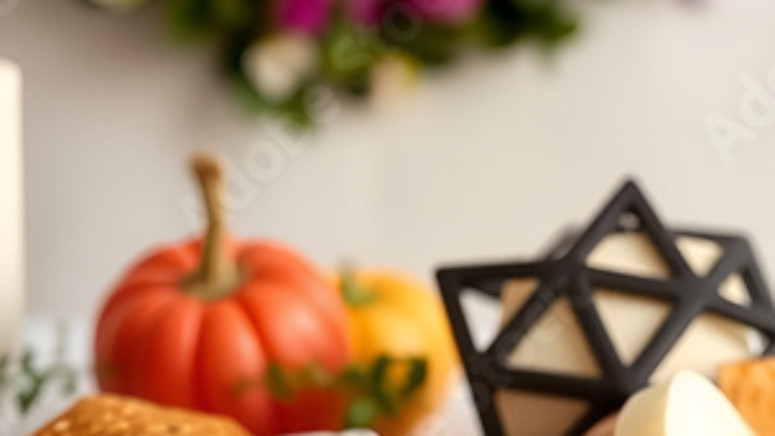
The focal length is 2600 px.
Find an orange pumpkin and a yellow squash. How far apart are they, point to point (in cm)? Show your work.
Orange pumpkin: pixel (225, 327), depth ~ 101.9 cm
Yellow squash: pixel (398, 340), depth ~ 107.5 cm
Offset across the image ~ 6.9 cm
Depth offset = 107.5 - 101.9 = 5.6 cm
Total distance = sqrt(offset across the image**2 + depth offset**2) = sqrt(6.9**2 + 5.6**2) = 8.9 cm
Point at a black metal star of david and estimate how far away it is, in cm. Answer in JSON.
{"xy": [595, 332], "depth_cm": 94.0}
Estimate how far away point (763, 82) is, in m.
1.41
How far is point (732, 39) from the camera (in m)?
1.40
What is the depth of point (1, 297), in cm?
100.2
